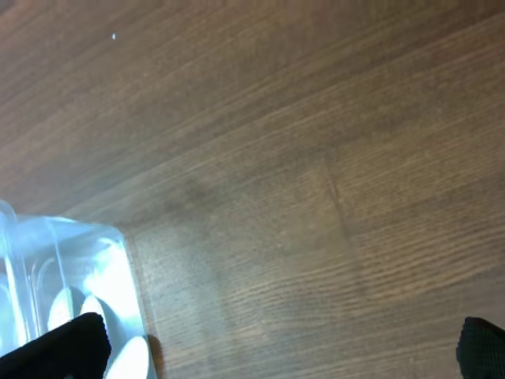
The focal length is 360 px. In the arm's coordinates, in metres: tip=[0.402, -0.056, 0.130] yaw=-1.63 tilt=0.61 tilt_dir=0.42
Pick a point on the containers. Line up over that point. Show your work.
Containers: at (96, 285)
Spot straight below the gripper: (352, 279)
Offset right in the picture ~ -0.206 m
Offset up in the picture ~ -0.014 m
Picture right, in the arm's axes = (cos(yaw), sin(yaw)) = (cos(-1.63), sin(-1.63)) = (-0.059, -0.998)
Picture up, in the arm's axes = (-sin(yaw), cos(yaw)) = (0.998, -0.059)
Move = offset right * picture right + offset up * picture up = -0.206 * (-0.059, -0.998) + (-0.014) * (0.998, -0.059) = (-0.002, 0.206) m
Goal = tip + move = (0.402, -0.056) + (-0.002, 0.206) = (0.400, 0.150) m
Length of the move = sqrt((-0.002)**2 + 0.206**2) = 0.206 m
Lined up to begin with (within 0.02 m)? 0.206 >= 0.02, so no
